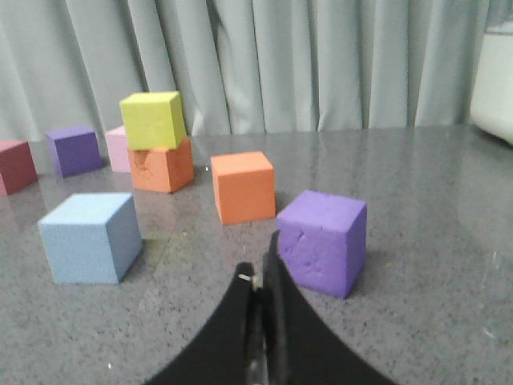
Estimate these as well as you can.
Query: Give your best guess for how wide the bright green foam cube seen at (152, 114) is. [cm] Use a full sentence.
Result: The true width of the bright green foam cube seen at (152, 114) is 7.3 cm.
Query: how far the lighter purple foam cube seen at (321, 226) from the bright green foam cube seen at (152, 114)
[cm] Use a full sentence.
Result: The distance of the lighter purple foam cube seen at (321, 226) from the bright green foam cube seen at (152, 114) is about 28.6 cm.
